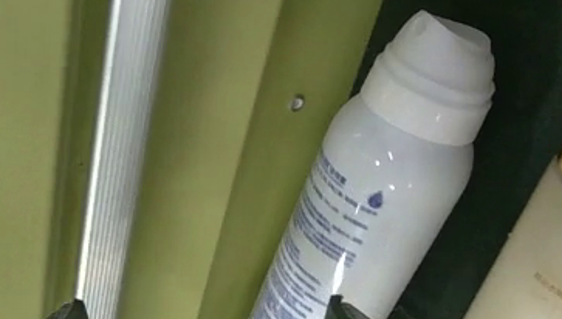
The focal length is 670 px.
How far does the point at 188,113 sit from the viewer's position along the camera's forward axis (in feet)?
0.572

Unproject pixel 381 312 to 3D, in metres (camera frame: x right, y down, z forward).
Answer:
(0.030, 0.046, 0.202)

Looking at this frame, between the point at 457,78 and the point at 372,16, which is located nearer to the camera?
the point at 457,78

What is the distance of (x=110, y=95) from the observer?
0.142m

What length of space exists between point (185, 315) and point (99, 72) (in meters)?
0.109

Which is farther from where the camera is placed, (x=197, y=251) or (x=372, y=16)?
(x=372, y=16)

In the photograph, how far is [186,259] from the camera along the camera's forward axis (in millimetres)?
207

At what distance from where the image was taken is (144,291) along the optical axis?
7.83 inches

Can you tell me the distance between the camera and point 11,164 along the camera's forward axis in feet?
0.438

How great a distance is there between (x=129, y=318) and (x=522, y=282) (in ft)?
0.366

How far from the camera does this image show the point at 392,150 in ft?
0.609

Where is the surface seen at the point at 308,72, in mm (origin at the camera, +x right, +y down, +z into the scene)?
(9, -28, 230)

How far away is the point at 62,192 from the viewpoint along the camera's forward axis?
14.7cm

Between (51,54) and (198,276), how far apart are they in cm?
10.7

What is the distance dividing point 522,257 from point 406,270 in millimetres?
37

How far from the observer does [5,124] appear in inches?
5.07

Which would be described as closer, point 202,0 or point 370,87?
point 202,0

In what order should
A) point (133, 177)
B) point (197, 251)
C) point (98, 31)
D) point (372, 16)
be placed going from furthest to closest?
1. point (372, 16)
2. point (197, 251)
3. point (133, 177)
4. point (98, 31)

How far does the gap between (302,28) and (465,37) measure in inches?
2.17

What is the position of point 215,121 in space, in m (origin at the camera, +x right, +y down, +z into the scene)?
(-0.018, -0.010, 0.184)

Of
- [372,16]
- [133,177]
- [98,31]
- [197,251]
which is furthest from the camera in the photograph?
[372,16]

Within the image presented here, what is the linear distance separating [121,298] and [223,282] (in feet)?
0.221

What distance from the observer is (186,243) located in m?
0.202
